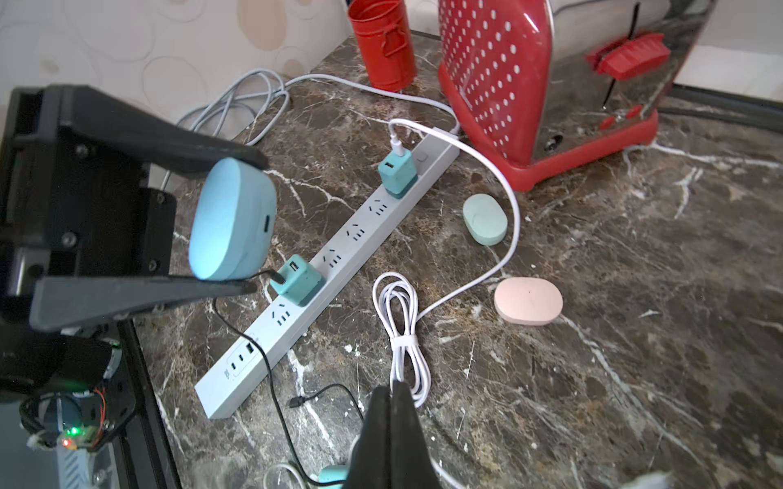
The breadth of the light blue oval case @ (237, 199) is about 4 centimeters.
The teal adapter @ (303, 284) has a width of 5 centimeters.
A string stretched from the light blue oval case @ (237, 199) to the teal adapter @ (303, 284) would measure 18 centimeters.
From the viewpoint of this photo, the light blue oval case @ (237, 199) is 13 centimeters away.
The z-distance from the camera to the teal adapter @ (303, 284) is 29 centimeters.
